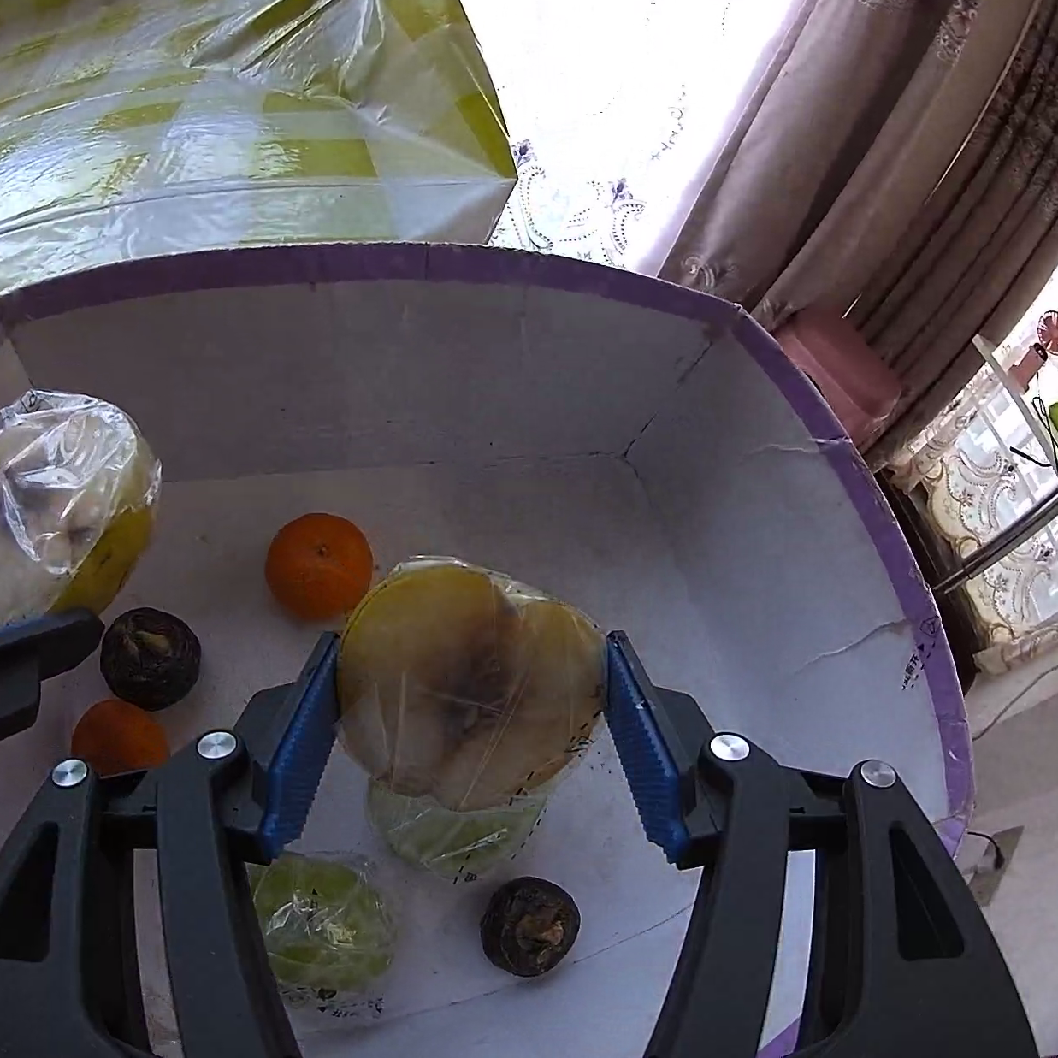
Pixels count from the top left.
(1) From the camera's angle, does the large orange at (320, 561) head right if it's pushed away from the dark fruit at (529, 928)?
Solution: no
(2) If a strip of tape covers one side edge of the picture far enough to hide the dark fruit at (529, 928) but not the green fruit at (324, 920), which edge is it on: right or left?
Solution: right
(3) For a time-of-flight sensor at the lens, would the green fruit at (324, 920) or the large orange at (320, 561) return its echo earlier? Answer the green fruit at (324, 920) or the large orange at (320, 561).
Solution: the green fruit
